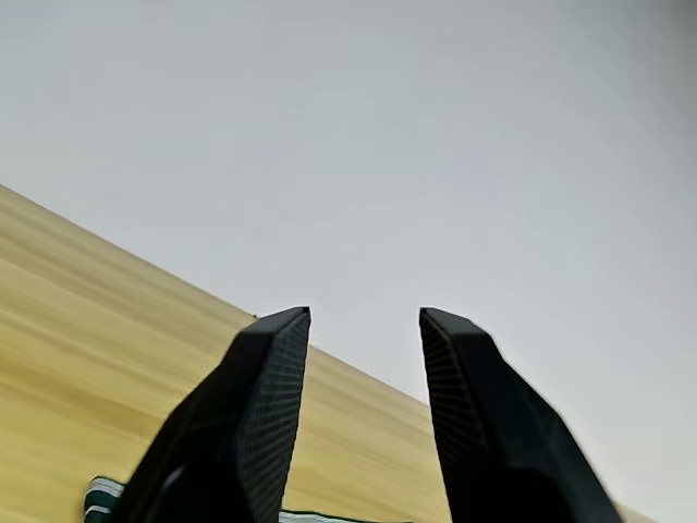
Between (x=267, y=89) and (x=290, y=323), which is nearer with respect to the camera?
(x=290, y=323)

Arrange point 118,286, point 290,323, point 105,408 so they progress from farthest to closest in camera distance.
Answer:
1. point 118,286
2. point 105,408
3. point 290,323

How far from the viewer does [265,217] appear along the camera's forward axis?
56.0 cm

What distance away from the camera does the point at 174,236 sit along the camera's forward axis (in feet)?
1.774

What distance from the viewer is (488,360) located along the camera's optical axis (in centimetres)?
6.4

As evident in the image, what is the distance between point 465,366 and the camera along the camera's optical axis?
0.062 metres

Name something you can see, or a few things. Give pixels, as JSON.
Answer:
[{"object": "shirt", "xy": [101, 493]}]

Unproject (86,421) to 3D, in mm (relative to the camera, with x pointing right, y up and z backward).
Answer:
(-204, -105, -250)

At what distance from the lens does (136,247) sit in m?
0.529

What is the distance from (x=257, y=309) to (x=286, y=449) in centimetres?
53.2

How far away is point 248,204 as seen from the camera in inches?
21.73

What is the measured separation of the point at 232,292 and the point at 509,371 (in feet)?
1.855

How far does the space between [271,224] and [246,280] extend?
4.18 inches

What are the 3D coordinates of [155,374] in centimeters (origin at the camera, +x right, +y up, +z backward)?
(-20.6, -9.4, -33.9)

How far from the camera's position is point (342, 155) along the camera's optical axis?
561 millimetres

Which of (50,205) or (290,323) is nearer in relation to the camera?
(290,323)

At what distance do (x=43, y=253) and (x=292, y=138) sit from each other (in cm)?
37.2

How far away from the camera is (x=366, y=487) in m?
0.378
